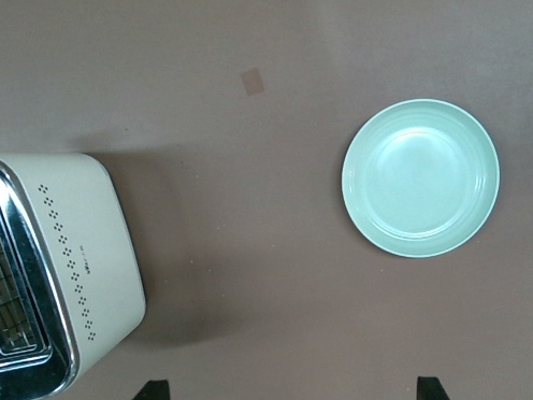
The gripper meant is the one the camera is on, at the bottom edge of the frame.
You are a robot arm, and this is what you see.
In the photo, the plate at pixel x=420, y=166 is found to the right of the gripper.
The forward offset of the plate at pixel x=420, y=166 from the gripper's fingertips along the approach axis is 38.8cm.
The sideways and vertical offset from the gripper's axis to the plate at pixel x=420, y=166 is 13.7cm to the right and 11.2cm up.
